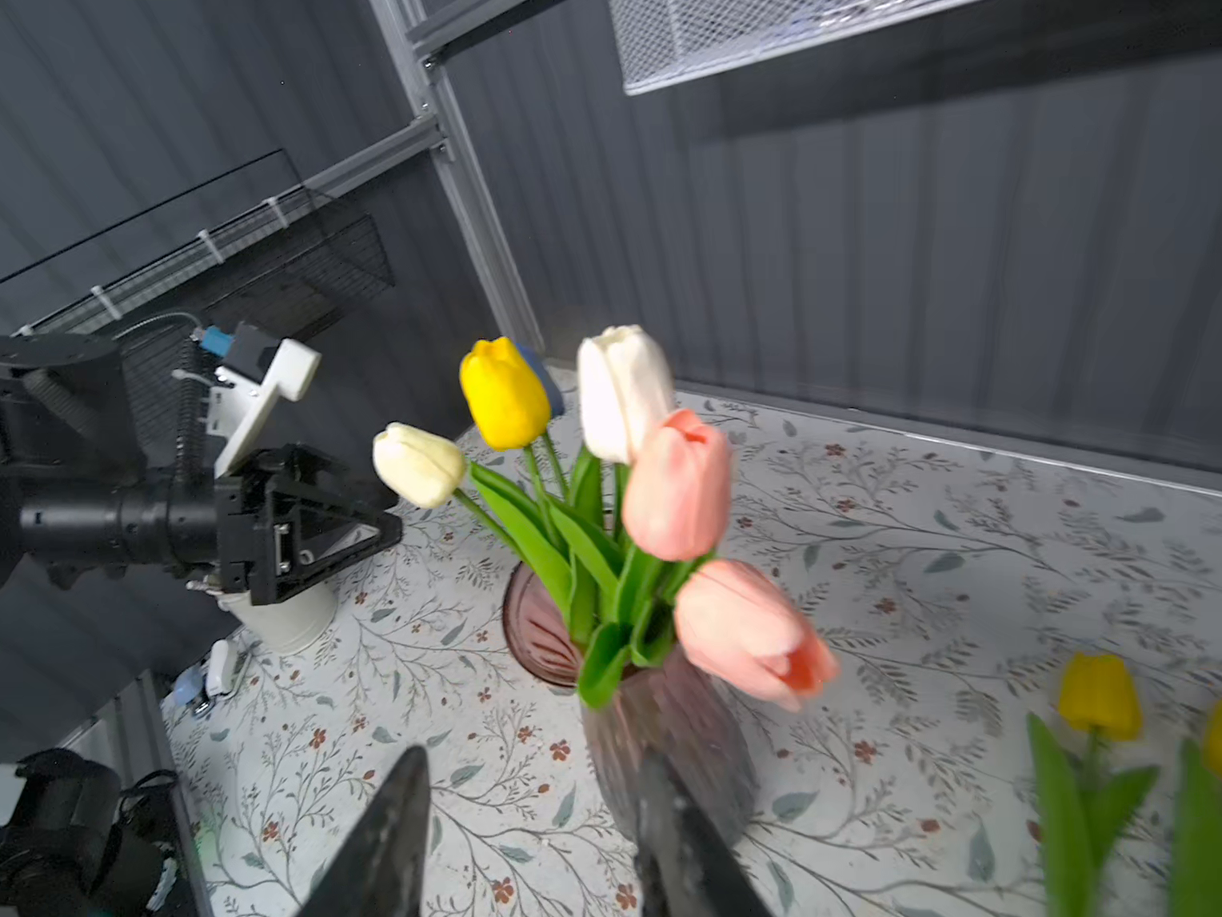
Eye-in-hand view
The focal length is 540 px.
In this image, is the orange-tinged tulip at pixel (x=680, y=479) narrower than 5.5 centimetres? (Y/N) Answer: Y.
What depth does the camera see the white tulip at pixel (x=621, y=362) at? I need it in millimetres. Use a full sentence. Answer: From where the picture was taken, the white tulip at pixel (x=621, y=362) is about 185 millimetres away.
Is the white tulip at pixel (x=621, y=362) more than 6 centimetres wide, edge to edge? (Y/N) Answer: N.
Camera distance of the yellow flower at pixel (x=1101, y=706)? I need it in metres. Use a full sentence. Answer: The range from the camera to the yellow flower at pixel (x=1101, y=706) is 0.302 metres.
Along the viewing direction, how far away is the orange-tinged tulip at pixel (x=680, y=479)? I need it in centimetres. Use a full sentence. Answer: The range from the camera to the orange-tinged tulip at pixel (x=680, y=479) is 16.5 centimetres.
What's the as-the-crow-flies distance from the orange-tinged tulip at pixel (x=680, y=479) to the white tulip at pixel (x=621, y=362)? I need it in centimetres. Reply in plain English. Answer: Straight-line distance, the orange-tinged tulip at pixel (x=680, y=479) to the white tulip at pixel (x=621, y=362): 4.4 centimetres.
